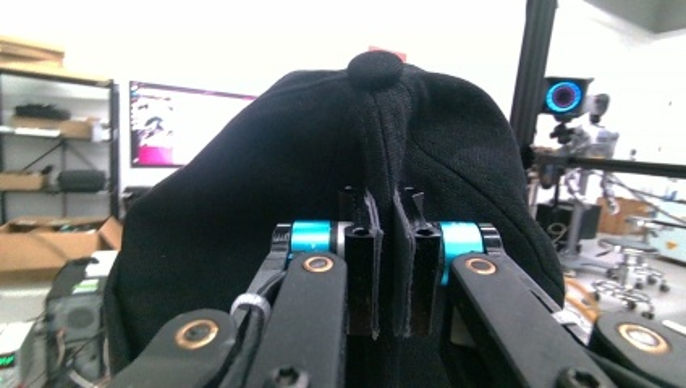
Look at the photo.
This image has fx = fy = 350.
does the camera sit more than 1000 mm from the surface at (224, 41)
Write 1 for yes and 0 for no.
1

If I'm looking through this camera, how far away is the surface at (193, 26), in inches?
100.7 in

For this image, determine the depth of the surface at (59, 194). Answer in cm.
260.4 cm

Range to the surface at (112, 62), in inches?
98.1 in

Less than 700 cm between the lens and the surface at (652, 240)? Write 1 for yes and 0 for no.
1

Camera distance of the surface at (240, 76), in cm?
267.0 cm

